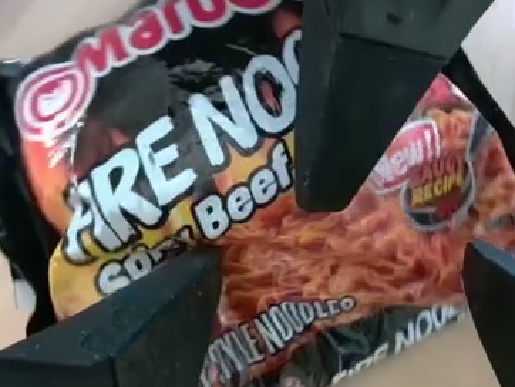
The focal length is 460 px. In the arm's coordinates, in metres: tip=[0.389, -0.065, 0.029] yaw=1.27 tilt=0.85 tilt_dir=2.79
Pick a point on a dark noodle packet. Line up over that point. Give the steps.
Dark noodle packet: pixel (265, 188)
Going straight down, the gripper lands at: (339, 259)
Offset right in the picture ~ -0.017 m
Offset up in the picture ~ 0.011 m
Picture right, in the arm's axes = (cos(yaw), sin(yaw)) = (cos(1.27), sin(1.27)) = (0.296, 0.955)
Picture up, in the arm's axes = (-sin(yaw), cos(yaw)) = (-0.955, 0.296)
Move = offset right * picture right + offset up * picture up = -0.017 * (0.296, 0.955) + 0.011 * (-0.955, 0.296) = (-0.016, -0.013) m
New position = tip + move = (0.389, -0.065) + (-0.016, -0.013) = (0.373, -0.078) m
Distance to move = sqrt((-0.016)**2 + (-0.013)**2) = 0.021 m
Already lined up (within 0.02 m)? 0.021 >= 0.02, so no
